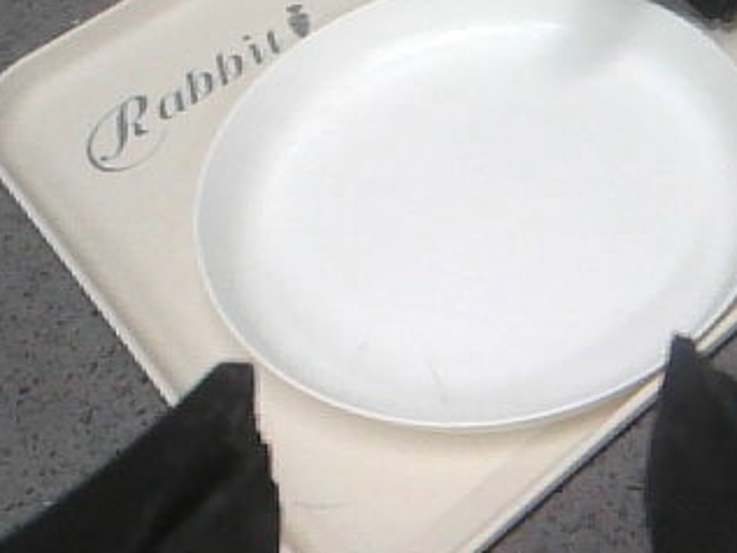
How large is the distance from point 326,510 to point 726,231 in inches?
5.67

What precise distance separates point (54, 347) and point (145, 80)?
0.385ft

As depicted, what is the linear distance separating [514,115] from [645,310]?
0.300 ft

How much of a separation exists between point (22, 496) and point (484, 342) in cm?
14.1

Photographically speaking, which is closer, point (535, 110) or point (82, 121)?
point (535, 110)

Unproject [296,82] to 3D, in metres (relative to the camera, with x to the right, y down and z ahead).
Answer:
(-0.026, -0.069, 0.405)

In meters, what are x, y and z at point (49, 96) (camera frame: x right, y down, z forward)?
(-0.121, -0.069, 0.445)

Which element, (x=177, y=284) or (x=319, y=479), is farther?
(x=177, y=284)

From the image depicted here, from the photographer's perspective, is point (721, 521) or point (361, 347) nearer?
point (721, 521)

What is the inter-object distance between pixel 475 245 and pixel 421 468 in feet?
0.248

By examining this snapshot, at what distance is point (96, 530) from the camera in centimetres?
8.5

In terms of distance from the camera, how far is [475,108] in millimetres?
395

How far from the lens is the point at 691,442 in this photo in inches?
4.38

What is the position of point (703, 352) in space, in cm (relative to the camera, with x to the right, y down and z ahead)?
(9.5, 2.2, 32.0)

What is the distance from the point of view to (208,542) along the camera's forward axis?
3.75 inches

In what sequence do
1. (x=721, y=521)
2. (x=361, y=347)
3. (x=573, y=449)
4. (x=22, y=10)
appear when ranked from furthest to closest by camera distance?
1. (x=22, y=10)
2. (x=361, y=347)
3. (x=573, y=449)
4. (x=721, y=521)

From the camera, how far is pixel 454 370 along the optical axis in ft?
1.106

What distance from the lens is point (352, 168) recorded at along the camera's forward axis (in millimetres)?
391

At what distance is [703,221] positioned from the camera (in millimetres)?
346

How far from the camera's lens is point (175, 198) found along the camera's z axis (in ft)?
1.325

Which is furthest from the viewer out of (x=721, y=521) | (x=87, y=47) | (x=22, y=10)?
(x=22, y=10)

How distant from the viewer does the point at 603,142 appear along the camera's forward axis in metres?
0.373

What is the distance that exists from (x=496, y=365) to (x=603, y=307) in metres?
0.037
